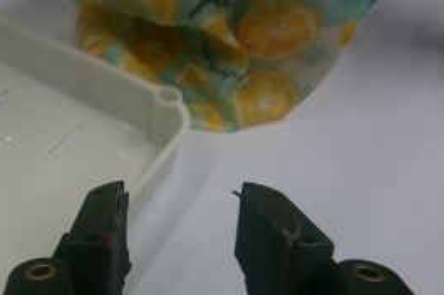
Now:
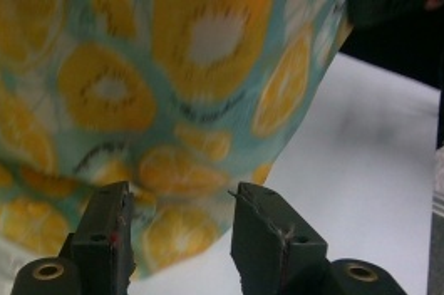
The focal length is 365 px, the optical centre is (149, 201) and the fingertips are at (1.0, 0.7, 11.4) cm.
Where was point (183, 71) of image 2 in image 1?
out of view
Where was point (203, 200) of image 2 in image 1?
[288, 65]
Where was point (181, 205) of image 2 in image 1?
[268, 70]
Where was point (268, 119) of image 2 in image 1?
out of view
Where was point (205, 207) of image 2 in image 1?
[289, 73]
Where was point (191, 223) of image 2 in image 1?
[276, 88]
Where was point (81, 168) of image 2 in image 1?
[195, 13]
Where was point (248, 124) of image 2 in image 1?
out of view
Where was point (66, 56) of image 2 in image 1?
out of view
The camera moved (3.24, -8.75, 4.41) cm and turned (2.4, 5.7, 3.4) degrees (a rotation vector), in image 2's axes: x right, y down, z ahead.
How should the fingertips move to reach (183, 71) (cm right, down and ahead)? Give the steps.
In image 1: out of view, so can't triangulate
Depth by eye ≈ 13.6 cm
Right of the camera = (x - centre x) · depth / focal length = (183 - 149) · 13.6 / 365 = 1.3 cm
Down from the camera = (y - centre y) · depth / focal length = (71 - 201) · 13.6 / 365 = -4.8 cm
From the fingertips = (right, down, depth) - fingertips = (1.3, -4.8, 13.6) - (1.0, 0.7, 11.4) = (0.3, -5.5, 2.2) cm
Between the fingers? no
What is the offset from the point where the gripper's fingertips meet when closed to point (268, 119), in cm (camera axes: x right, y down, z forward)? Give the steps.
In image 1: out of view, so can't triangulate
Depth by eye ≈ 16.3 cm
Right of the camera = (x - centre x) · depth / focal length = (268 - 149) · 16.3 / 365 = 5.3 cm
Down from the camera = (y - centre y) · depth / focal length = (119 - 201) · 16.3 / 365 = -3.7 cm
From the fingertips = (right, down, depth) - fingertips = (5.3, -3.7, 16.3) - (1.0, 0.7, 11.4) = (4.3, -4.4, 4.9) cm
Between the fingers? no
